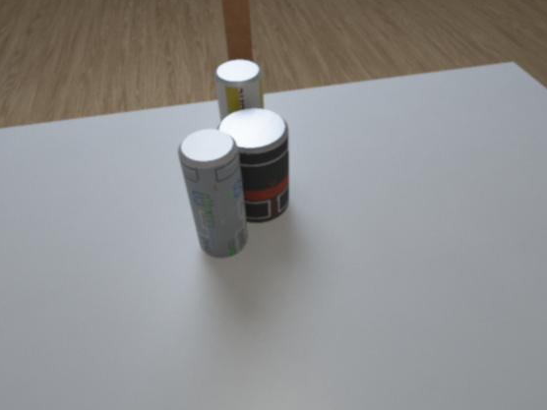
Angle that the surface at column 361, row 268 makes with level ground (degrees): 0
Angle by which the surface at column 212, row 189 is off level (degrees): 90
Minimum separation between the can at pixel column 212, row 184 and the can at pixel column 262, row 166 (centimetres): 0.5
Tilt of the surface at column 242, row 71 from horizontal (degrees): 0
